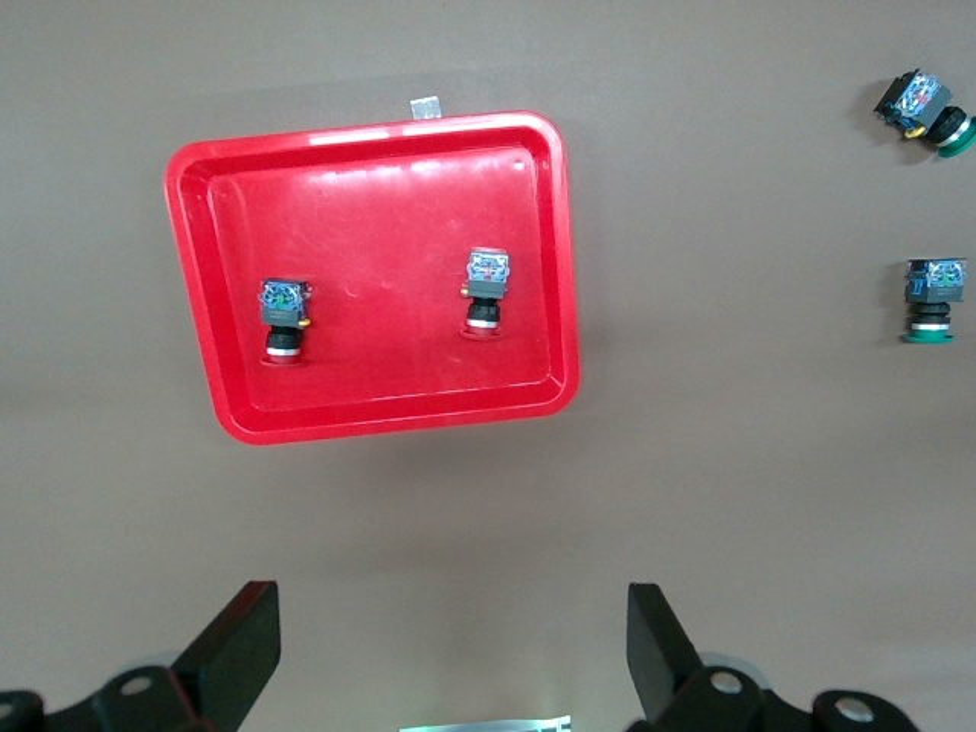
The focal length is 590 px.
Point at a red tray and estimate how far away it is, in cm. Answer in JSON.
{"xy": [371, 214], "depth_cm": 51.8}
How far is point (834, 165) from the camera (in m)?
0.527
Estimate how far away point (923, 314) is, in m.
0.544
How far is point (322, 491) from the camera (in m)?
0.582
